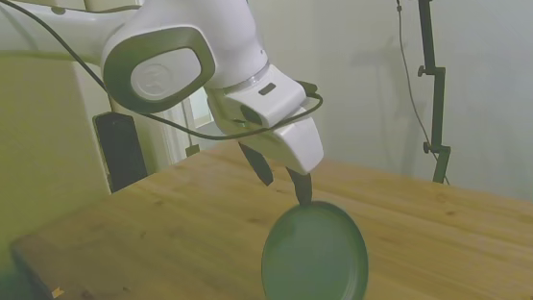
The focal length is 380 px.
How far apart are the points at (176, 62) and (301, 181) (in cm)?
23.5
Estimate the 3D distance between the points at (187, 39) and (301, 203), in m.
0.28
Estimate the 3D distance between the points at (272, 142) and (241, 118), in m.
0.05
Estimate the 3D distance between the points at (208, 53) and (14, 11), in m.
0.21
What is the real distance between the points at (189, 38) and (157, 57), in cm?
3.6
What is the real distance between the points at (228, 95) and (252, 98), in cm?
3.0
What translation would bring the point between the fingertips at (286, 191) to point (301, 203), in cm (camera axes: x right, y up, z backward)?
2.0, -0.4, 4.9
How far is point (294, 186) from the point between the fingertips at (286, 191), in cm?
7.1
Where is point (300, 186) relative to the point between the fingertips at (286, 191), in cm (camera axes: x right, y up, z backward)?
1.8, 2.5, 6.6
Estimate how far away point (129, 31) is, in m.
0.37
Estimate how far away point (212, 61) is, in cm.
39.9
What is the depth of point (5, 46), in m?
0.40
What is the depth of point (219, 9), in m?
0.39
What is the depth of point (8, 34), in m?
0.40
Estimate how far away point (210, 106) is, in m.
0.55
